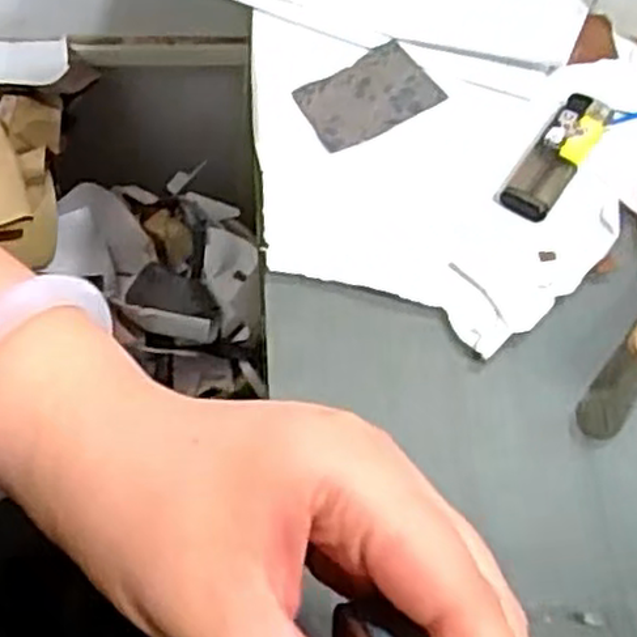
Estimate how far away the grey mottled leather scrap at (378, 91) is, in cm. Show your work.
Opposite edges: (311, 129), (424, 69)
True span ≈ 6.5 cm
Span in the image = sqrt((424 - 311)^2 + (129 - 69)^2) = 128 px
Focal length ≈ 890 px
Distance from the camera = focal length * true span / span in the image = 890 * 6.5 / 128 = 45.2 cm
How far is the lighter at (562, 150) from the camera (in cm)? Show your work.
Opposite edges: (593, 99), (513, 214)
True span ≈ 6.7 cm
Span in the image = sqrt((593 - 513)^2 + (214 - 99)^2) = 140 px
Distance from the camera = focal length * true span / span in the image = 890 * 6.7 / 140 = 42.6 cm
